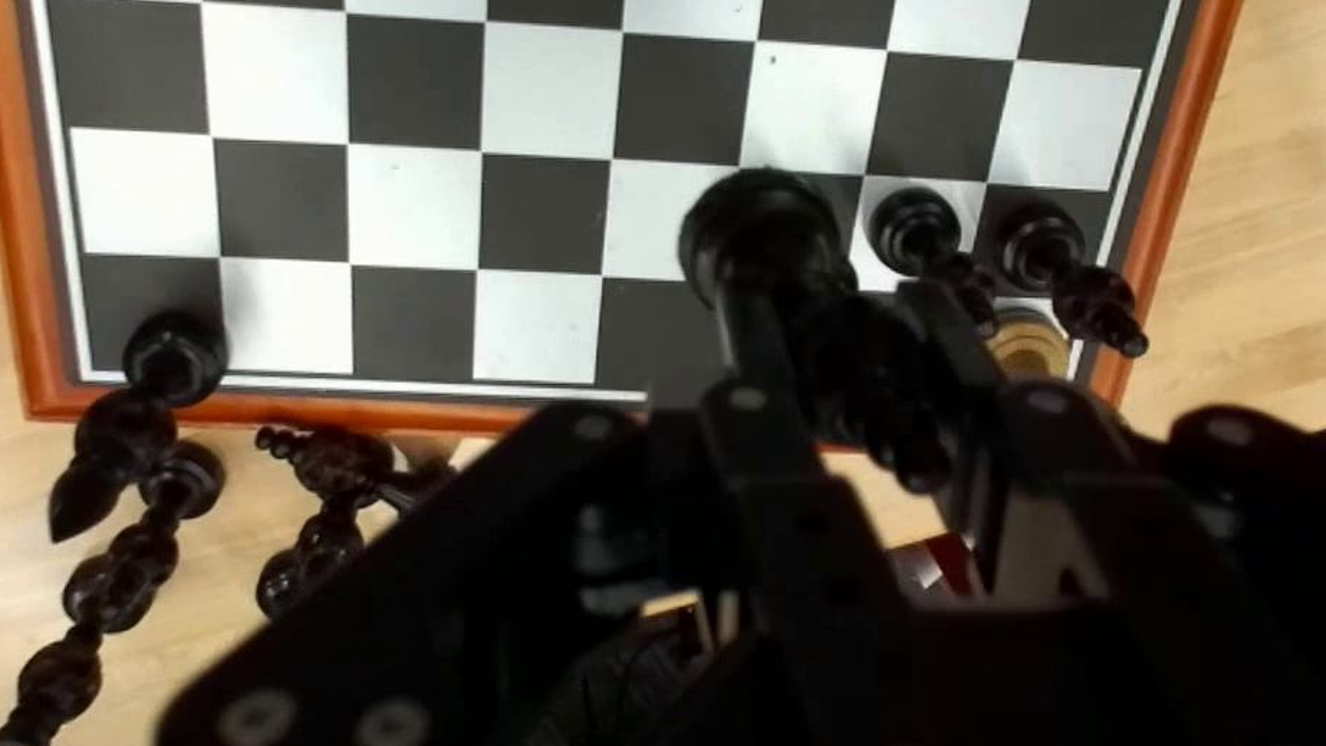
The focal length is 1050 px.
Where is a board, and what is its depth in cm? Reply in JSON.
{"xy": [546, 94], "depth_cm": 31.2}
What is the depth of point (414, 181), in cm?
32.1
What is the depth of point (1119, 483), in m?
0.103
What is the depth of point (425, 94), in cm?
31.0
